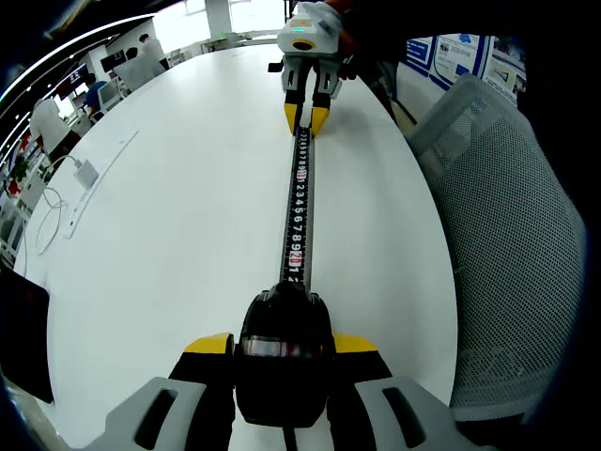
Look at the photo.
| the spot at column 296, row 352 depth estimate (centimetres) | 7.2 |
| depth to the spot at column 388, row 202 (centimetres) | 21.5 |
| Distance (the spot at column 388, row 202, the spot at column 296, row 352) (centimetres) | 20.4 |
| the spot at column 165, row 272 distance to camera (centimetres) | 17.6 |
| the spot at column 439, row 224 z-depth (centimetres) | 20.1 |
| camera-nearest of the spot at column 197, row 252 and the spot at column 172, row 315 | spot at column 172, row 315 |
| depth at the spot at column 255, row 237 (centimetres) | 19.4 |
